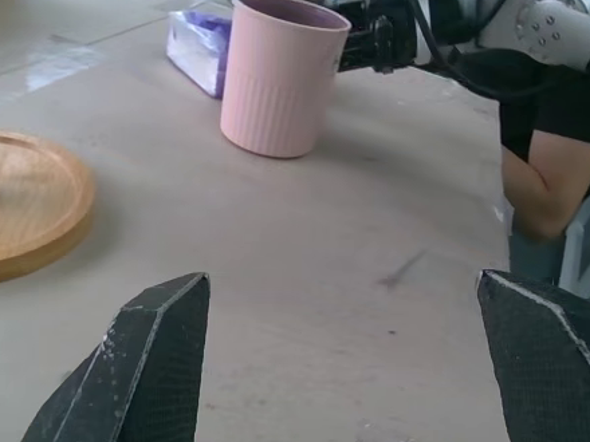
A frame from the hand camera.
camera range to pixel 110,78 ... 0.441 meters
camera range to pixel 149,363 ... 0.068 meters
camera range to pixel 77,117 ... 0.374 meters
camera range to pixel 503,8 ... 0.386 meters
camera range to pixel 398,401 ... 0.223 meters
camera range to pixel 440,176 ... 0.422 meters
